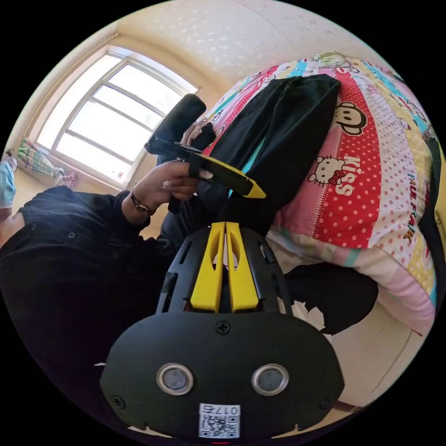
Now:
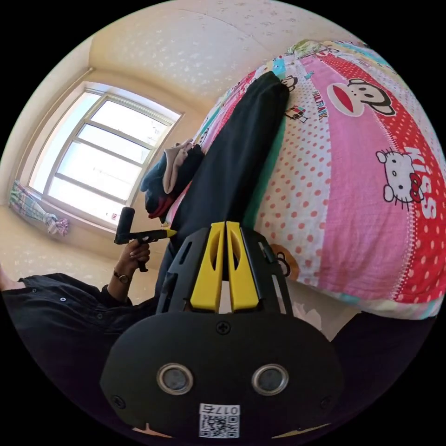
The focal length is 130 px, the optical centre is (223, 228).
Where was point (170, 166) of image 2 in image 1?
[185, 138]
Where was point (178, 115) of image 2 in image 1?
[195, 89]
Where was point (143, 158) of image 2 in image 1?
[155, 124]
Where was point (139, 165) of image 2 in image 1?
[150, 130]
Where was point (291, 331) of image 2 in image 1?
on the gripper
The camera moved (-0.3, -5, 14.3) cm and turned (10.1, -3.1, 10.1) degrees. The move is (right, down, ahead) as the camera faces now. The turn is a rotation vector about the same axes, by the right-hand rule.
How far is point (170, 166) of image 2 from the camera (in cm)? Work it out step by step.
In image 1: (185, 138)
Lens distortion: too large to triangulate
Estimated depth ≈ 47.9 cm
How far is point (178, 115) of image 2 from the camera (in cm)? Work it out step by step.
In image 1: (195, 89)
Lens distortion: too large to triangulate
Estimated depth ≈ 122.0 cm
